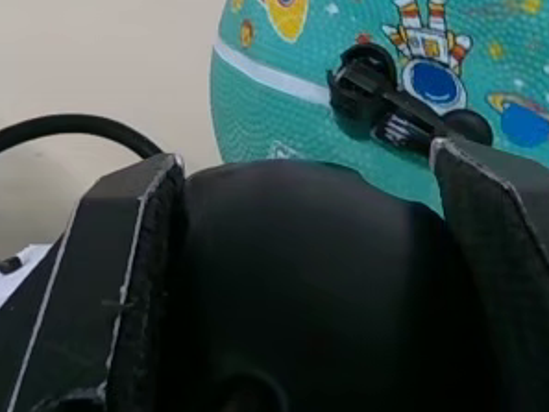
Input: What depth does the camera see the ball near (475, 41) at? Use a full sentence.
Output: The ball near (475, 41) sits 20.6 cm from the camera.
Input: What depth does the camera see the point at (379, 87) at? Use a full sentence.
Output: The point at (379, 87) sits 20.5 cm from the camera.
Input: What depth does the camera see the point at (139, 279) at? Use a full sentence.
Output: The point at (139, 279) sits 7.0 cm from the camera.
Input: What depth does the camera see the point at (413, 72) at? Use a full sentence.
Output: The point at (413, 72) sits 21.6 cm from the camera.
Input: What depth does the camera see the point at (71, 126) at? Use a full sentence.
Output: The point at (71, 126) sits 21.5 cm from the camera.
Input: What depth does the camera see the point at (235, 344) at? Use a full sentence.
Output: The point at (235, 344) sits 7.4 cm from the camera.
